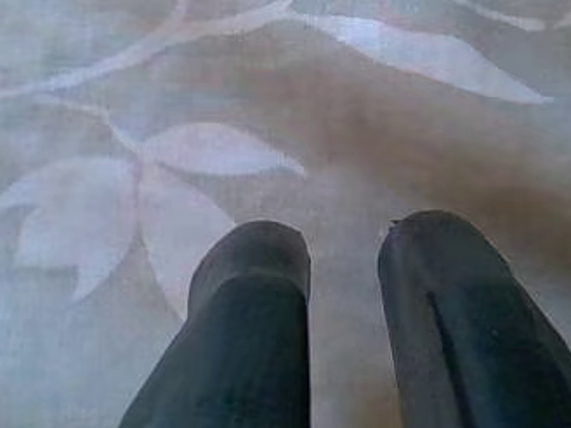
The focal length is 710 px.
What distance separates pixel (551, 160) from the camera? approx. 11.7 centimetres
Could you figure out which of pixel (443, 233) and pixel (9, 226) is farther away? pixel (9, 226)
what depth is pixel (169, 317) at approx. 13.1 centimetres
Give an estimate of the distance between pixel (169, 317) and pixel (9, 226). approx. 3.7 centimetres
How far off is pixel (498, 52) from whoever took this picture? approx. 12.2 centimetres
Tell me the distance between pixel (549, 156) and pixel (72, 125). approx. 8.9 centimetres
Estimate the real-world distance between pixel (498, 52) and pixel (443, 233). approx. 4.2 centimetres
